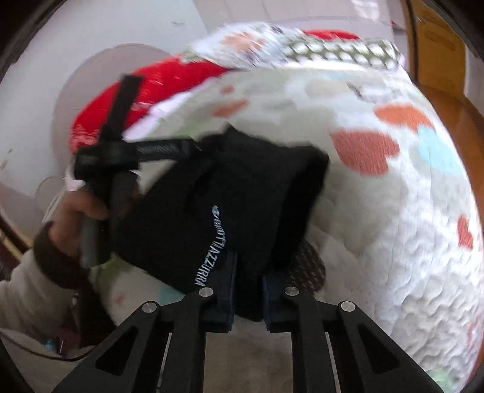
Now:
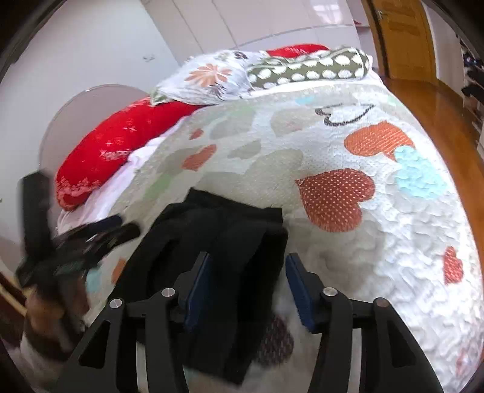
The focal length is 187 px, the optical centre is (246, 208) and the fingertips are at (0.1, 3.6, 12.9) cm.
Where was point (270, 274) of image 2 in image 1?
[307, 199]
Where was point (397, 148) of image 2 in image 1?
[420, 127]
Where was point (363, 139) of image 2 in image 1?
[390, 113]
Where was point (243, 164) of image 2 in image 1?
[277, 116]
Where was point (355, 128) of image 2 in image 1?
[384, 104]
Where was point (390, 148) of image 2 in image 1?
[415, 125]
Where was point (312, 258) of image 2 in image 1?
[344, 194]
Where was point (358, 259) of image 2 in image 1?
[385, 202]
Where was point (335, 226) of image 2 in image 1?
[365, 172]
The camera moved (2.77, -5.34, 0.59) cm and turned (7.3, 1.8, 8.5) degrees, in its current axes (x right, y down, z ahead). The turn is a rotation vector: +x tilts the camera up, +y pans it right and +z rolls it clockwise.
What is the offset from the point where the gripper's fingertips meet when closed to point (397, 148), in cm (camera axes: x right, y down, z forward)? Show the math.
In image 1: (420, 127)
Lens distortion: too large to triangulate
Estimated depth ~ 18.1 cm
Right of the camera ~ 20.6 cm
Down from the camera ~ -8.2 cm
From the fingertips = (right, down, depth) - fingertips = (20.6, -8.2, 18.1) - (0.1, 3.6, 12.9) = (20.5, -11.8, 5.2) cm
If I closed now, would that point be between the fingertips? no
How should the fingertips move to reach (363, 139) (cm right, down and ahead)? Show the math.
In image 1: (390, 113)
Lens distortion: too large to triangulate
Estimated depth ~ 21.3 cm
Right of the camera ~ 16.7 cm
Down from the camera ~ -9.8 cm
From the fingertips = (right, down, depth) - fingertips = (16.7, -9.8, 21.3) - (0.1, 3.6, 12.9) = (16.6, -13.4, 8.4) cm
If I closed now, would that point be between the fingertips? no
